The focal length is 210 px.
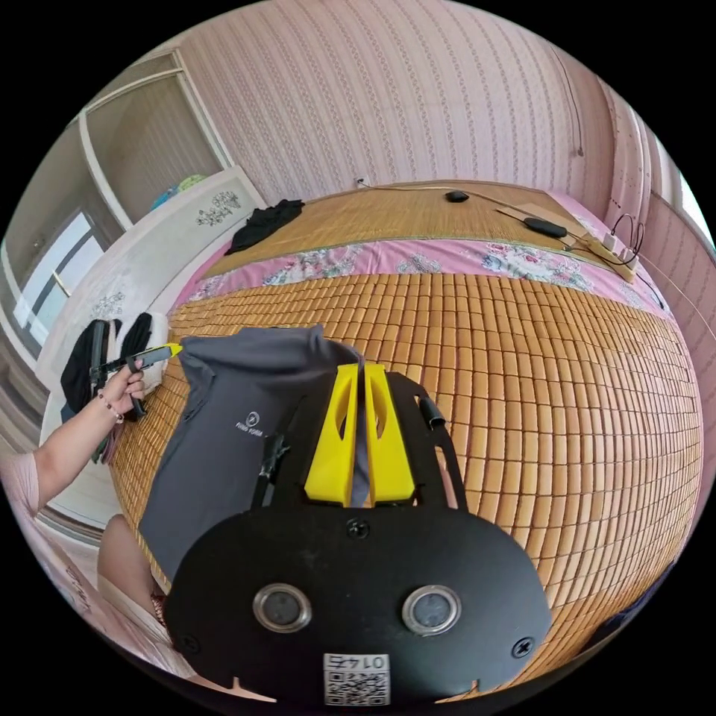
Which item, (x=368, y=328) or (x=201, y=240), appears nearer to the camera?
(x=368, y=328)

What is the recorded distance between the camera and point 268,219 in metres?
1.082

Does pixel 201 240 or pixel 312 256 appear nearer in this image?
pixel 312 256

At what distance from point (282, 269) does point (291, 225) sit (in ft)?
1.901

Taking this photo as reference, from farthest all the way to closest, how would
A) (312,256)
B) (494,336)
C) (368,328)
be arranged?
1. (312,256)
2. (368,328)
3. (494,336)

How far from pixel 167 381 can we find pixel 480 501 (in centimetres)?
82.9

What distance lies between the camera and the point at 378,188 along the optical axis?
3.397 feet

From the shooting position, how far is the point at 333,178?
1151 millimetres

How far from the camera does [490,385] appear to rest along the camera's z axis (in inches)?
10.46

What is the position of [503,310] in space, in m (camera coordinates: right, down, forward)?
(0.275, -0.103, 0.327)

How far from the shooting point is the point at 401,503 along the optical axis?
5.6 cm

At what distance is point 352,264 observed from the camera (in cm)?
54.0

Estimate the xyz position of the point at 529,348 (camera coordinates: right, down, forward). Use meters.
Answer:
(0.285, -0.029, 0.275)

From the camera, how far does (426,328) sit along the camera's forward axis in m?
0.352

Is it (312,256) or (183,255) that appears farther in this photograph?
(183,255)

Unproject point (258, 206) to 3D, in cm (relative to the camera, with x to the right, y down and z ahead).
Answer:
(-79.2, -130.3, 132.6)

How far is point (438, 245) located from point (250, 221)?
50.21 inches

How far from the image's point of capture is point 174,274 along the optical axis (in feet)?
3.083

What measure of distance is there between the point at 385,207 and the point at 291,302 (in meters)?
0.666

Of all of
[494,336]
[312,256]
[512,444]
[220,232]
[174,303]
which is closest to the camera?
[512,444]

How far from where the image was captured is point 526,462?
0.197 m

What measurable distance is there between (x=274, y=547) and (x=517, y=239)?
0.762m

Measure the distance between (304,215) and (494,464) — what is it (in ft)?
4.580
